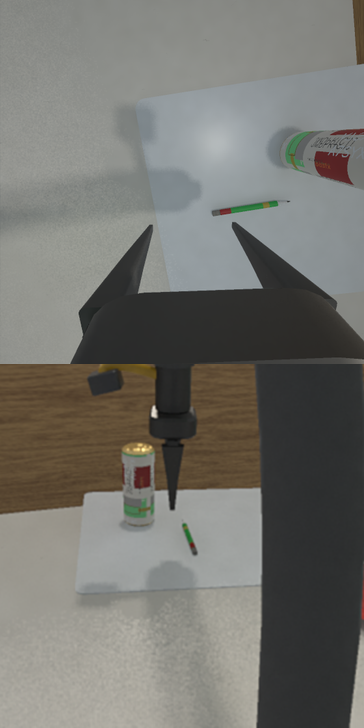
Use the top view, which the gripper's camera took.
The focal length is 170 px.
Q: Would the gripper still be short of the can after advancing 0.29 inches in the direction it points?
A) Yes B) No
A: A
Q: how much left or right till im lined up with the can
A) left 5.1 inches B) right 5.1 inches
A: B
Q: Are my finger tips less than 8 inches off from the pen?
A) No B) Yes
A: B
